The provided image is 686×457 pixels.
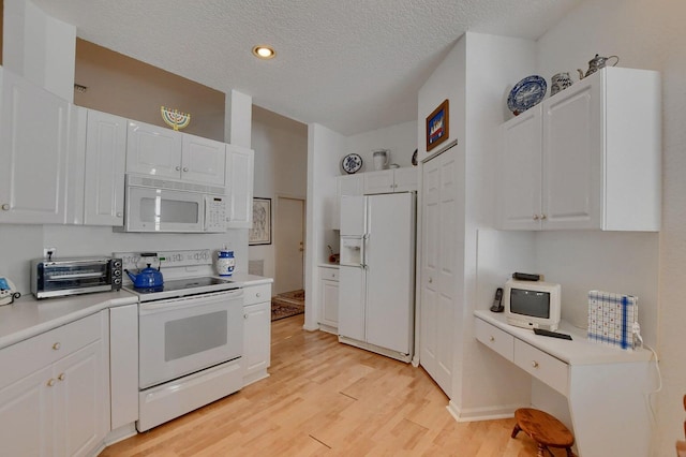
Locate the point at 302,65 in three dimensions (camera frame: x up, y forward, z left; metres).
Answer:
(1.44, 2.59, 0.36)

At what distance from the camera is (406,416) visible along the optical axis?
7.16 ft

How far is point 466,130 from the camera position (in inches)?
83.8

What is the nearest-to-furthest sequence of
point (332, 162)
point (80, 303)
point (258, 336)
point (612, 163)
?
point (612, 163) < point (80, 303) < point (258, 336) < point (332, 162)

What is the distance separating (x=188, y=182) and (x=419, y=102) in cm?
237

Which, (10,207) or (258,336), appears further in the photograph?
(258,336)

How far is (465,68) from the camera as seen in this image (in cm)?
212

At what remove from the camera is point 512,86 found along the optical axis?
2.18m

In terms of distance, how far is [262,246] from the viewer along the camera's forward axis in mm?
5332

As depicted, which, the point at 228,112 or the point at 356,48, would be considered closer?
the point at 356,48

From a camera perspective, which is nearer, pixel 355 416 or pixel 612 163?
pixel 612 163

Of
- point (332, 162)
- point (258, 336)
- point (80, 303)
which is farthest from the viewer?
point (332, 162)

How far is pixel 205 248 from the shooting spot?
289 cm

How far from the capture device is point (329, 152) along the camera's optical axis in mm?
4230

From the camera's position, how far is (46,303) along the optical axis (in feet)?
5.76

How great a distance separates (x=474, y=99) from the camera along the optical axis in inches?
83.6

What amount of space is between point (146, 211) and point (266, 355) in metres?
1.62

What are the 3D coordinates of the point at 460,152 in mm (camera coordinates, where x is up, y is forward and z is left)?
(571, 2201, -887)

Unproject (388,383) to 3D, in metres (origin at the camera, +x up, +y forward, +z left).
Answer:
(-1.42, 2.67, -0.42)

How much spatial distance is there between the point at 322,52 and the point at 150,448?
3.05 meters

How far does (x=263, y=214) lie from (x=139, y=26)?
3.43m

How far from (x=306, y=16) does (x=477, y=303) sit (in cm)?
235

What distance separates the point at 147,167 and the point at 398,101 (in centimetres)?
256
